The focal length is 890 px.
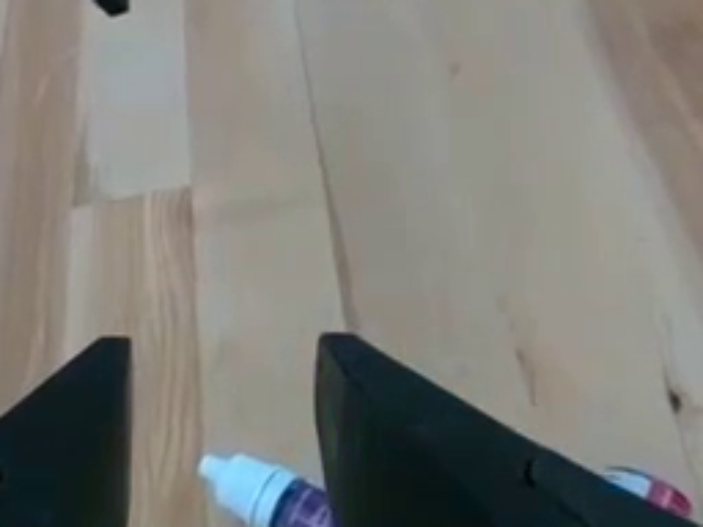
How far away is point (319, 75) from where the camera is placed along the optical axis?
31.7 cm

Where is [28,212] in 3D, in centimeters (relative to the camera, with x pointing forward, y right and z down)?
(30.1, -11.4, -1.8)

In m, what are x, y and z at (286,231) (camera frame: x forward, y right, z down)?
(0.284, -0.021, -0.010)

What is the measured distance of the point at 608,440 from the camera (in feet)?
0.792

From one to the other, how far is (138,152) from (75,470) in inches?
9.96

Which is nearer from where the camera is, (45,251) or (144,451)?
(144,451)

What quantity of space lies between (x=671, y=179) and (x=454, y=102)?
68 mm

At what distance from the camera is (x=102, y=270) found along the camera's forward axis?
0.284 m

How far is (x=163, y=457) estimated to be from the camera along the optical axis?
0.249 m

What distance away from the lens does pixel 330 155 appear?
0.978ft

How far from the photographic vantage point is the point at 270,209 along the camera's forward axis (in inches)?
11.40

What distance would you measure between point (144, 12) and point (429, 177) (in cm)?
14.2

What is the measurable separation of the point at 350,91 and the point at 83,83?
10.4 cm

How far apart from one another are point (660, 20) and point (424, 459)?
0.881ft

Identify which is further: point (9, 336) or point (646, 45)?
point (646, 45)

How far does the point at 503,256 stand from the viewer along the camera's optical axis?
0.272 metres

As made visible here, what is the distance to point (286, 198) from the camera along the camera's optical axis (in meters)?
0.291

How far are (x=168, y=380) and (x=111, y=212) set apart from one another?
6.9cm

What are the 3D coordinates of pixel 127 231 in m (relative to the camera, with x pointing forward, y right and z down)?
(0.291, -0.075, -0.010)

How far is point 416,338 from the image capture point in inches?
10.27

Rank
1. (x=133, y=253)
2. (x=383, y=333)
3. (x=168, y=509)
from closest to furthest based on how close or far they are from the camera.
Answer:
(x=168, y=509)
(x=383, y=333)
(x=133, y=253)

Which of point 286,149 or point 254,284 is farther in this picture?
point 286,149

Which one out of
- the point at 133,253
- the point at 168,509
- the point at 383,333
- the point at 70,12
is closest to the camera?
the point at 168,509
